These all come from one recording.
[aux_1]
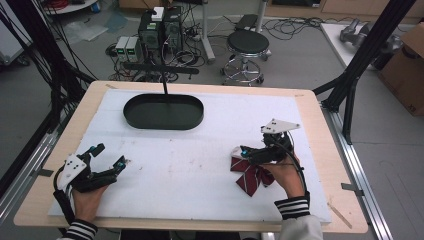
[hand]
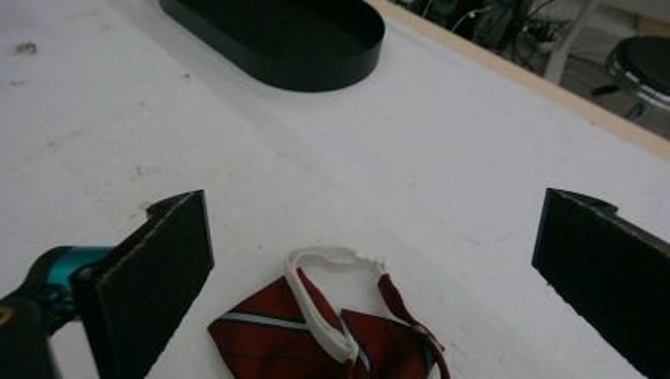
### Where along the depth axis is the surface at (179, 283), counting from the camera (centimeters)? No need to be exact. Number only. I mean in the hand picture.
8

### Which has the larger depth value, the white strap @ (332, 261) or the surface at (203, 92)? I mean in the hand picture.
surface at (203, 92)

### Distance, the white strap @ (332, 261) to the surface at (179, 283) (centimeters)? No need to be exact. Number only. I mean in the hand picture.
13

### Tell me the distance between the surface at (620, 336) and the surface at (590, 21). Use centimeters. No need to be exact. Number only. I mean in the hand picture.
255

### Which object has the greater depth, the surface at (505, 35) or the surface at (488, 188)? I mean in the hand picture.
surface at (505, 35)

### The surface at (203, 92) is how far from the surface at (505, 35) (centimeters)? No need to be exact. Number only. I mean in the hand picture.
164

